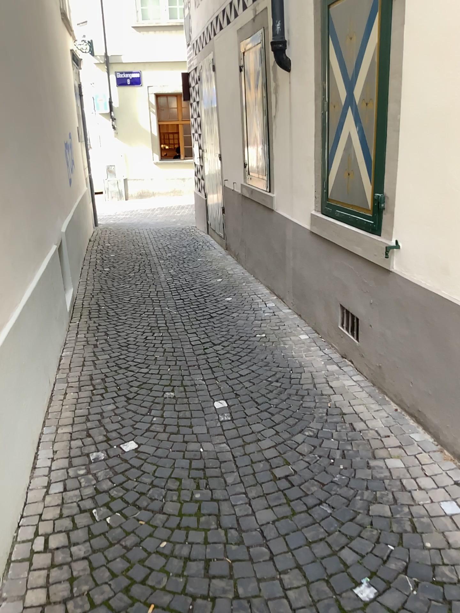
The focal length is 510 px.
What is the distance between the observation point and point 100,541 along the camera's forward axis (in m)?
2.11

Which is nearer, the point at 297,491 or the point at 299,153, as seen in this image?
the point at 297,491

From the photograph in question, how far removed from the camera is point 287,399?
3.25 metres

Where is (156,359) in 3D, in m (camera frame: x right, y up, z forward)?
(-0.56, -0.46, 3.91)

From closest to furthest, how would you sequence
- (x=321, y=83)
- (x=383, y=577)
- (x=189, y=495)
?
(x=383, y=577), (x=189, y=495), (x=321, y=83)

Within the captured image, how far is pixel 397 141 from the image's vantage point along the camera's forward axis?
2.75 m

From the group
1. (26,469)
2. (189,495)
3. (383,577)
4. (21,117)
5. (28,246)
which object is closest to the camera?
(383,577)

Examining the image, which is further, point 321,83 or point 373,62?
point 321,83

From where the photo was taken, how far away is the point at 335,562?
200 centimetres

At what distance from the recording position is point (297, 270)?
4.61 metres

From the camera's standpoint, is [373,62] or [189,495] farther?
[373,62]

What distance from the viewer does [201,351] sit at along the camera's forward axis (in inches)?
159

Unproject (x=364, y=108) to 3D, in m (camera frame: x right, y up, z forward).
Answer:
(0.82, 1.16, 3.07)

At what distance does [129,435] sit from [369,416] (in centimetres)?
139

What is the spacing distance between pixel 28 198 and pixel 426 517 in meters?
2.89

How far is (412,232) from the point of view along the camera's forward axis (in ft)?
8.94

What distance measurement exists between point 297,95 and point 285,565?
135 inches

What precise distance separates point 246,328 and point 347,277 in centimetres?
122

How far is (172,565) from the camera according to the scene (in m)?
2.00

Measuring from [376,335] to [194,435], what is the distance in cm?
131

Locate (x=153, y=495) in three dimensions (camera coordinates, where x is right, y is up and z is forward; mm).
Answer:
(-357, -924, 2396)

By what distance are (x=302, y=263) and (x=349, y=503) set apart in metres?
2.48

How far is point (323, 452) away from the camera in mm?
2684
